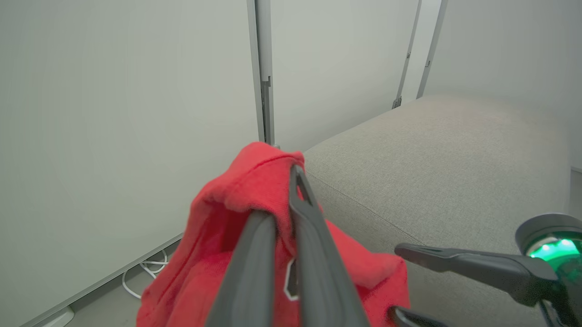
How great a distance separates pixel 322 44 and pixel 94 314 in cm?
108.9

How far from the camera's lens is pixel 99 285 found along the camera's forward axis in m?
0.573

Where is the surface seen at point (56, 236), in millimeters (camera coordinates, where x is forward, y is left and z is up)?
(467, 525, -180)

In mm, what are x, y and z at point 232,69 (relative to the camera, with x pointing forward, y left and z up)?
(620, 164, 248)

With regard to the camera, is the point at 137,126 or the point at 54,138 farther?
the point at 137,126

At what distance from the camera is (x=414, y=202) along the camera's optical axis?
41.2 cm

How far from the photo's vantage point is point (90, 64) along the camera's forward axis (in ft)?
1.344

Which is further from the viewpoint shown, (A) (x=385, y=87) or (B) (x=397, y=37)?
(A) (x=385, y=87)

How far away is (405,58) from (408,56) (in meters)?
0.020

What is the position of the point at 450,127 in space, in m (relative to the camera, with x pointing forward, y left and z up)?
(0.653, -0.483, 0.089)

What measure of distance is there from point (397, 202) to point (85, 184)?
26.11 inches

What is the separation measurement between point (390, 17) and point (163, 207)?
1.210m

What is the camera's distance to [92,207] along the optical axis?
1.639ft

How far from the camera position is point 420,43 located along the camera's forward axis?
1.182 m

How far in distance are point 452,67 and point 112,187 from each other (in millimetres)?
1520

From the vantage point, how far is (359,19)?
0.878 m

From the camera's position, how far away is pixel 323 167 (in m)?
0.540

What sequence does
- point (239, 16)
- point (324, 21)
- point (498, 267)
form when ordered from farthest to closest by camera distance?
1. point (324, 21)
2. point (239, 16)
3. point (498, 267)

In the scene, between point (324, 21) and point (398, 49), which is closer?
point (324, 21)

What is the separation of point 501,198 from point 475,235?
124mm

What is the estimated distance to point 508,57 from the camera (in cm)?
93.4

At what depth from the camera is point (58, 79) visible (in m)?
0.386

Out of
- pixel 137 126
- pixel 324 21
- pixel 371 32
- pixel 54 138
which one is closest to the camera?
pixel 54 138
